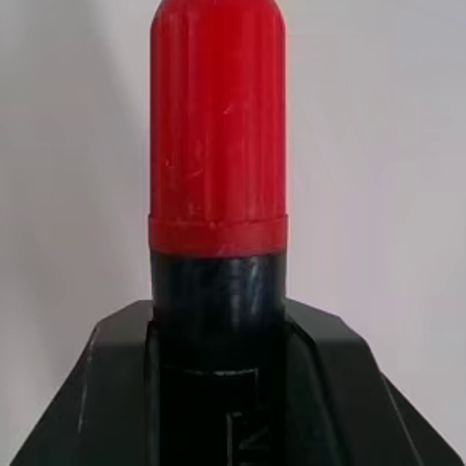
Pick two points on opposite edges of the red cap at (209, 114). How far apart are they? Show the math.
True size ≈ 1.6 cm
Edge pixels: (150, 114), (284, 114)
Size in the image = 284 − 150 = 134 px
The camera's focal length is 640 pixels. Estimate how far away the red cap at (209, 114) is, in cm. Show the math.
Depth = focal length × true size ÷ size in the image = 640 × 1.6 ÷ 134 = 7.6 cm
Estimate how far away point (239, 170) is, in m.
0.07
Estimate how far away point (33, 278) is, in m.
0.13
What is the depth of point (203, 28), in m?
0.07
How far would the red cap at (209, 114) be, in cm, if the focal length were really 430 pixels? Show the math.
Depth = focal length × true size ÷ size in the image = 430 × 1.6 ÷ 134 = 5.1 cm
